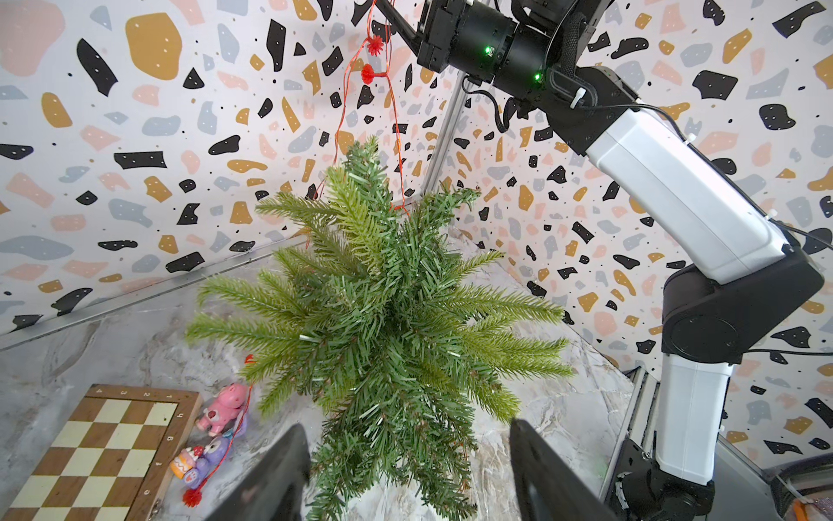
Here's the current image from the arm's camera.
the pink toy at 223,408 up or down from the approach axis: Down.
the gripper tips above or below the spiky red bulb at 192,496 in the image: Above.
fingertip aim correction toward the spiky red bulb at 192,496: 257 millimetres left, 288 millimetres down.
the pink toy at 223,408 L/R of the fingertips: Left.
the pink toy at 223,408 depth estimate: 392 millimetres.
